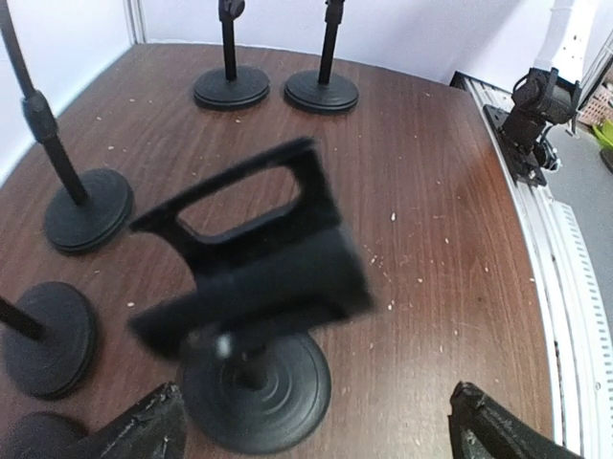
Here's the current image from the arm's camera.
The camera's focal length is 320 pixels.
point (441, 65) camera range (metres) ... 0.57
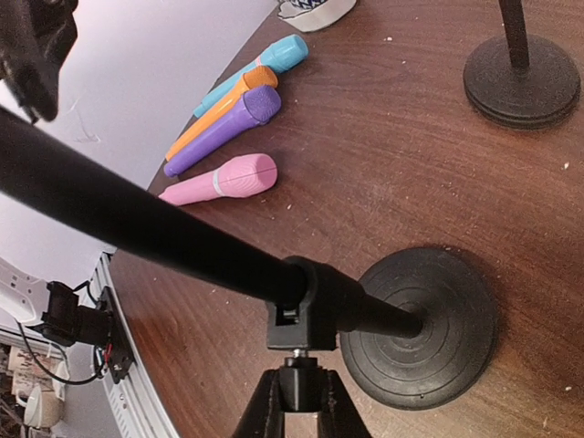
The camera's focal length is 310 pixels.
point (302, 128) camera range (metres) ... 0.35
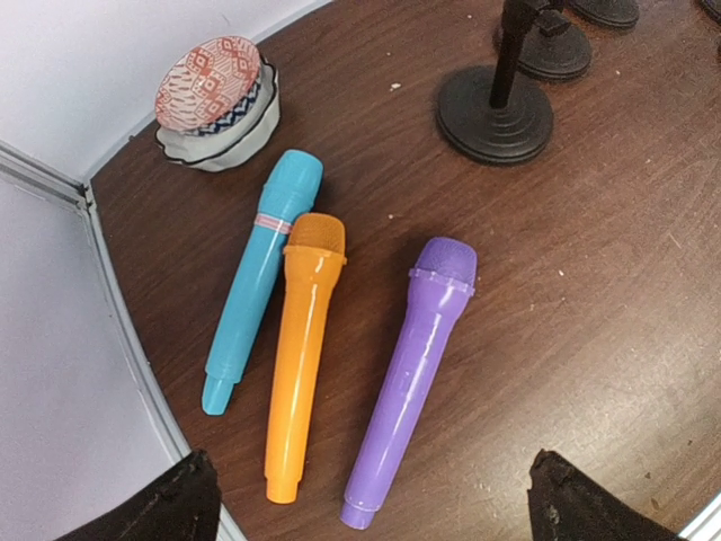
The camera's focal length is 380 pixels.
point (653, 80) camera range (metres) ... 0.31
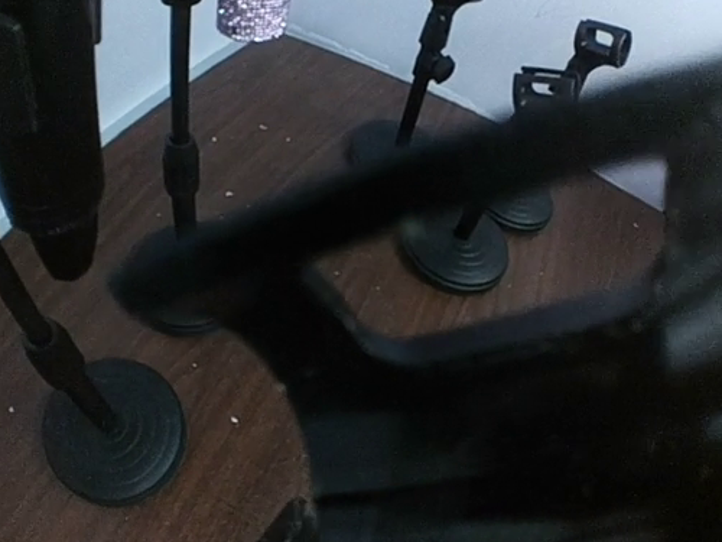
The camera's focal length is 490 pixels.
point (84, 450) camera range (metres) ... 0.28
